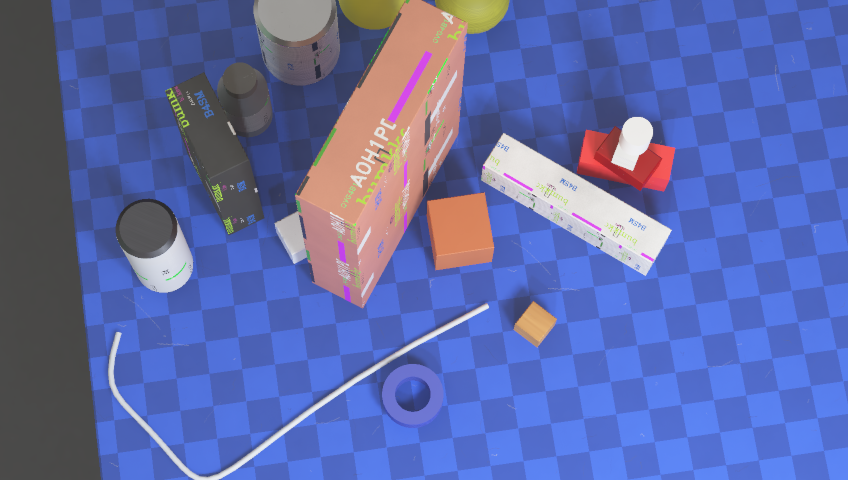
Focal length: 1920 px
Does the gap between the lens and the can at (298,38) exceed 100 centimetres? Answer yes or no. Yes
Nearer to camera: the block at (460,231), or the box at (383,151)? The box
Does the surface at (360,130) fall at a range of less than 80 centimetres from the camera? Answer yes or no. No
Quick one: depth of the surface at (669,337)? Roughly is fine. 175 centimetres
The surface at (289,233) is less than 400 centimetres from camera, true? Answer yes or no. Yes
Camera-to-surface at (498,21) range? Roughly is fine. 180 centimetres
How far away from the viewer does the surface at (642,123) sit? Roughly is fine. 168 centimetres
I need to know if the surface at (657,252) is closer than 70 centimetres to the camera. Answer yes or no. No
